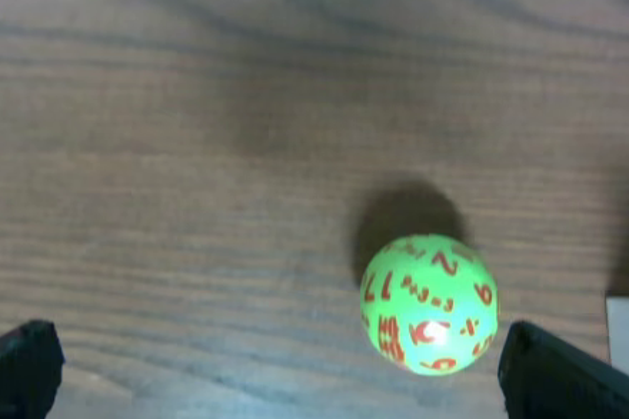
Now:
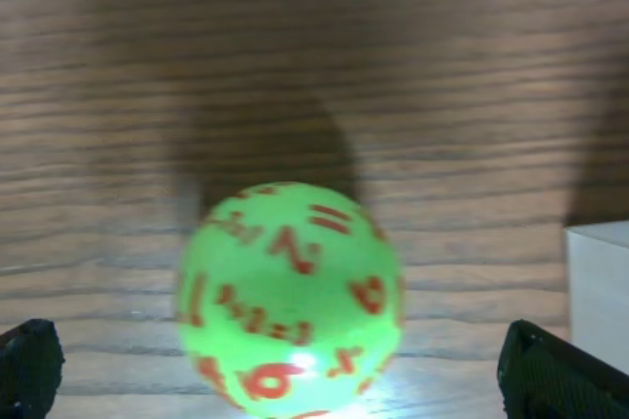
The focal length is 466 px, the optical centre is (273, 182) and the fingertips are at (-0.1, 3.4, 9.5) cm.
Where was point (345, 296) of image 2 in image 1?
[471, 291]
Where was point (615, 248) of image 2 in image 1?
out of view
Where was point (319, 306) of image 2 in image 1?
[457, 292]
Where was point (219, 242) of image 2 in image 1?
[400, 257]
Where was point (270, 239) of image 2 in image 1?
[431, 256]
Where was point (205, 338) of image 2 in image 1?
[390, 306]
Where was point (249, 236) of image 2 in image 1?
[419, 254]
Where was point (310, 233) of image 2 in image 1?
[452, 256]
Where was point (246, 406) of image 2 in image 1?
[407, 352]
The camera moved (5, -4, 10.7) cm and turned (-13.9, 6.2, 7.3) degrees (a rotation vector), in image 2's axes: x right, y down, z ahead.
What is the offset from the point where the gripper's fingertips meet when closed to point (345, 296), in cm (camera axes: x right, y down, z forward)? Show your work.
Match in image 1: (471, 291)
Lens distortion: small
Corrected for the turn = (471, 291) rotated by (13.9, -6.2, -7.3) degrees = (415, 153)
Parallax in y = 153 - 296 = -143 px
Pixels from centre = 153 - 182 = -29 px
Depth = (focal length · move down - pixels from centre · move ahead) / parallax = (466 · (-4) - (-29) · 10.7) / (-143) = (-1864 - (-310.3)) / (-143) = -1553.7 / (-143) = 10.9 cm
Right of the camera = (x - centre x) · depth / focal length = (345 - 273) · 10.9 / 466 = 1.7 cm
Down from the camera = (y - centre y) · depth / focal length = (296 - 182) · 10.9 / 466 = 2.7 cm
From the fingertips = (right, down, depth) - fingertips = (1.7, 2.7, 10.9) - (-0.1, 3.4, 9.5) = (1.8, -0.7, 1.4) cm
Would the fingertips close on that exact spot? maybe
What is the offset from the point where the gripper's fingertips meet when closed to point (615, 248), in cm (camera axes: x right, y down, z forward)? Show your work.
Match in image 1: out of view, so can't triangulate
Depth by eye ≈ 15.0 cm
Right of the camera ≈ 11.2 cm
Down from the camera ≈ 2.1 cm
From the fingertips = (right, down, depth) - fingertips = (11.2, 2.1, 15.0) - (-0.1, 3.4, 9.5) = (11.3, -1.3, 5.5) cm
Would the fingertips close on that exact spot? no
